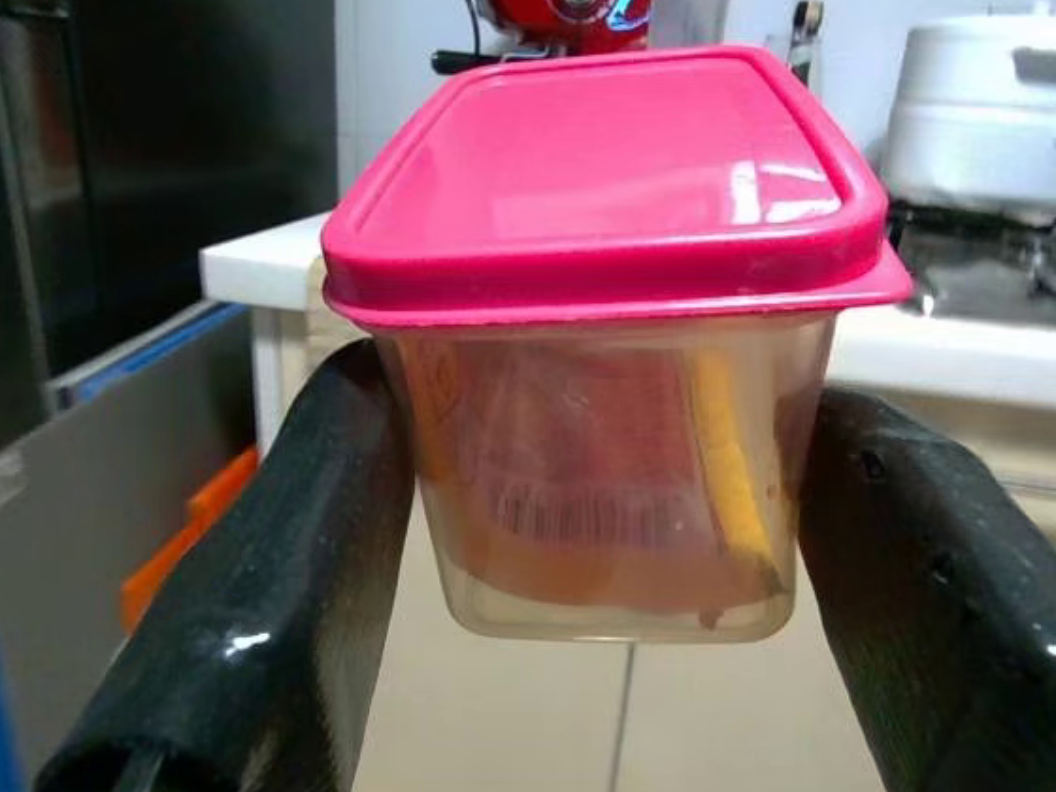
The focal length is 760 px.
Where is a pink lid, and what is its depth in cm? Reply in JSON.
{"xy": [649, 183], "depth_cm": 8.9}
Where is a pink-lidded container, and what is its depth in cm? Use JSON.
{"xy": [600, 259], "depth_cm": 7.2}
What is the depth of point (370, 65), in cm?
101.0
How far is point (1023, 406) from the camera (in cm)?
45.1
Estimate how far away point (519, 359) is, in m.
0.082
